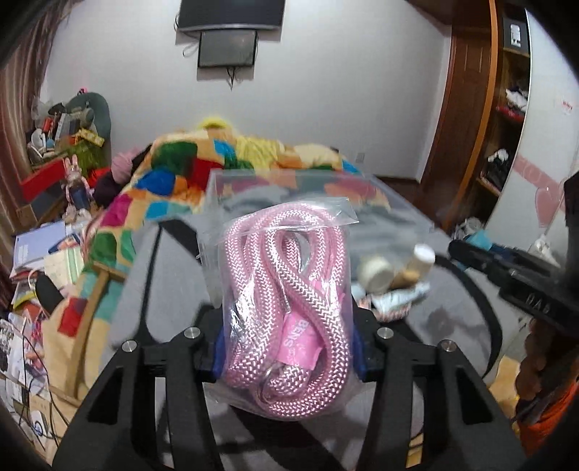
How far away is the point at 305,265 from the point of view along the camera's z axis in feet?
0.343

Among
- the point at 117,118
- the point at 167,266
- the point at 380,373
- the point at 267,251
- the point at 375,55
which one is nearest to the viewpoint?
the point at 380,373

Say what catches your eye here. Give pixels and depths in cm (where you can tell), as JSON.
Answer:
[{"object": "wooden wardrobe", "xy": [481, 120]}, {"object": "bottle", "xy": [412, 271], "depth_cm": 20.9}, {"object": "clear plastic box", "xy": [253, 181]}]

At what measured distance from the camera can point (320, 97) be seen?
1.528 meters

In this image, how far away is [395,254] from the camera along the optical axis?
24.4cm

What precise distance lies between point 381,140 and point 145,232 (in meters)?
2.150

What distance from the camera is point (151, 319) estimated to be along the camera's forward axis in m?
0.170

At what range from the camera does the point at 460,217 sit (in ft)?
4.100

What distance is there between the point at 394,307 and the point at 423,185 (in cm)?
250.3

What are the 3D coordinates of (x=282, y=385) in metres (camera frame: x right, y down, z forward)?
(-0.003, 0.056, 0.069)

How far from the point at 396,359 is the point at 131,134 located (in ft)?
6.288

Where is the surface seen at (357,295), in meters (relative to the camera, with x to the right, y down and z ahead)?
(0.068, 0.062, 0.213)

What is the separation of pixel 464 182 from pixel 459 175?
808 millimetres

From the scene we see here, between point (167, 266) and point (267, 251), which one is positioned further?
point (167, 266)

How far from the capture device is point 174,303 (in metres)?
0.192

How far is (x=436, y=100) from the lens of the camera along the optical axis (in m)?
1.692

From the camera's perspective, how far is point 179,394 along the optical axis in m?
0.046

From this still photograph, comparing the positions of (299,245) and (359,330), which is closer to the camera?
(359,330)
